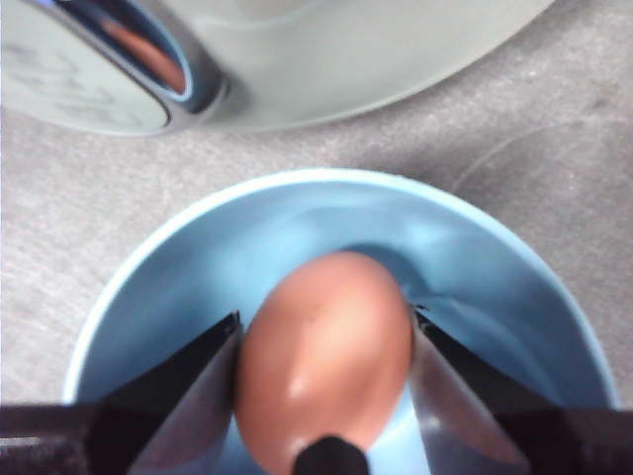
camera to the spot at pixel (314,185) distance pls Looks like 9.5 cm.
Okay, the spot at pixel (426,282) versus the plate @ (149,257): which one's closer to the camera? The closer one is the plate @ (149,257).
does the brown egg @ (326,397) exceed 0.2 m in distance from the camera no
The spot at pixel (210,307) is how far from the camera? Depth: 13.1 cm.
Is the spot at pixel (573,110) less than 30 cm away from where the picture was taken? yes
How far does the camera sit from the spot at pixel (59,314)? The camera is 16.3 cm from the spot at pixel (59,314).
